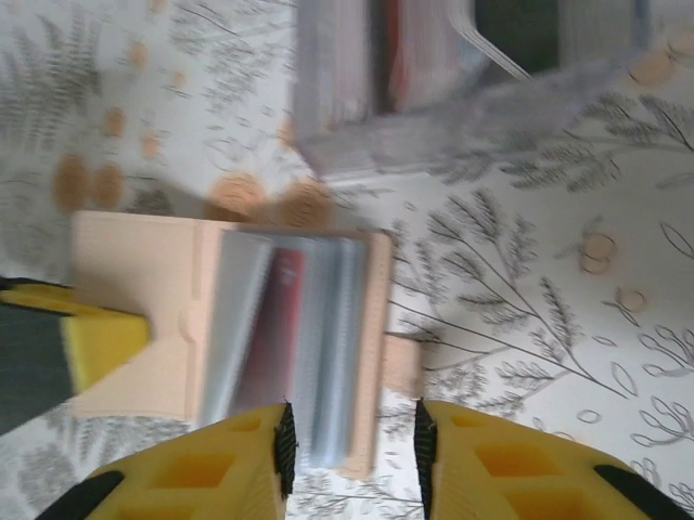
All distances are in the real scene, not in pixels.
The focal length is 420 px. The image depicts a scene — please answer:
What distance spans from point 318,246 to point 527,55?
0.095 meters

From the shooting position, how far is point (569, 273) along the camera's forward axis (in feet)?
0.478

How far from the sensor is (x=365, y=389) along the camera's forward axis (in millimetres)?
178

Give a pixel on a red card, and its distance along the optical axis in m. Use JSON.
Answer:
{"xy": [284, 313], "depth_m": 0.162}

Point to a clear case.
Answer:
(435,77)

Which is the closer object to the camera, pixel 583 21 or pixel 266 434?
pixel 266 434

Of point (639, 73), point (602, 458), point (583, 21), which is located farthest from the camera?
point (639, 73)

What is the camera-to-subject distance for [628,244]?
138 mm

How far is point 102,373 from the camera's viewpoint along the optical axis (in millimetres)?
190

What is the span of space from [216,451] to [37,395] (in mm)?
157

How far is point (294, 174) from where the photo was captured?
0.198 metres

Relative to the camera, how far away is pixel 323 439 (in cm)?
17.1

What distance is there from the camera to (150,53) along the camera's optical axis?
0.807ft

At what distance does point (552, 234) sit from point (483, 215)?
0.082ft

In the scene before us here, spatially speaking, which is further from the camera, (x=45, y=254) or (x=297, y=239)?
(x=45, y=254)

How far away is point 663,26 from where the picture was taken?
0.442 ft

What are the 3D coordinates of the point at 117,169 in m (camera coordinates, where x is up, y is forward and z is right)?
(0.055, 0.258, -0.143)

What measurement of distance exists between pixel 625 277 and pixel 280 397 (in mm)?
129

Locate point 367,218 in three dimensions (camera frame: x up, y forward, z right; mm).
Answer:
(18, 181, 7)
